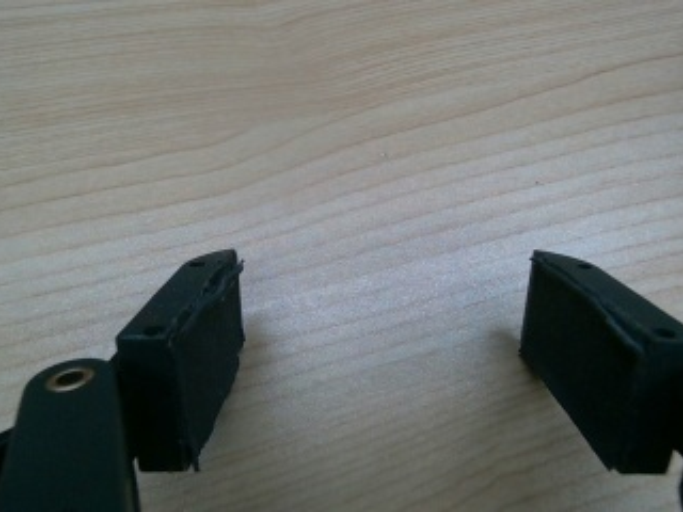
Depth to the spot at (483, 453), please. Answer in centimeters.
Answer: 9.8
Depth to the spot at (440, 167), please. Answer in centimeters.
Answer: 13.5
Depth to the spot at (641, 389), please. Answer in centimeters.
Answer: 6.1
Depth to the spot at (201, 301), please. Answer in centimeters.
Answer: 7.3
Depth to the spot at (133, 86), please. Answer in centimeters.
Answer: 15.2
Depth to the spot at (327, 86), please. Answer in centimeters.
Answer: 15.2
